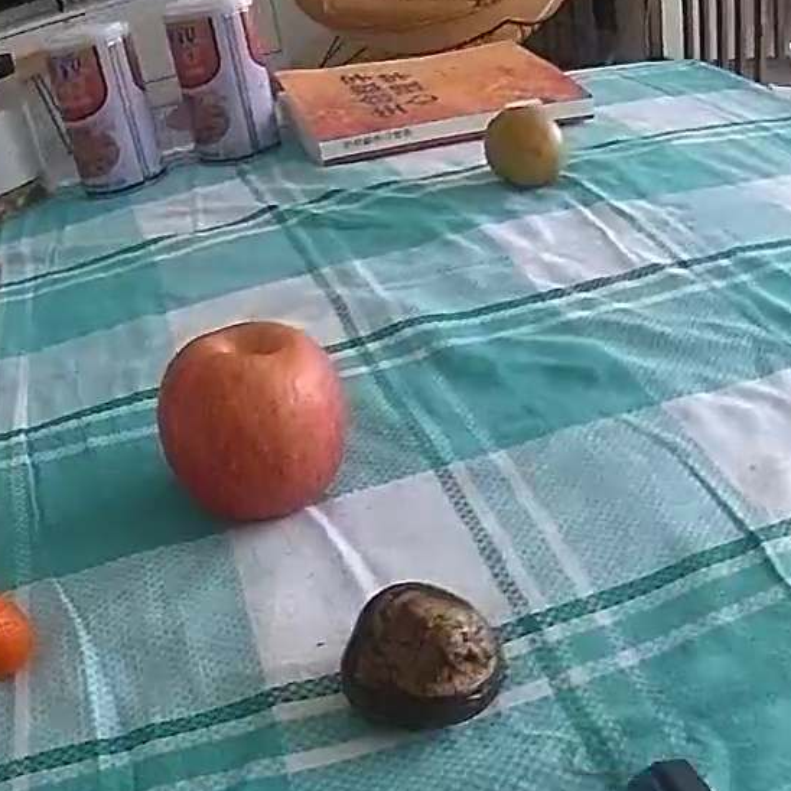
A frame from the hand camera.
The true width of the red apple is 6 cm.
Looking at the book and the red apple, the camera sits closer to the red apple.
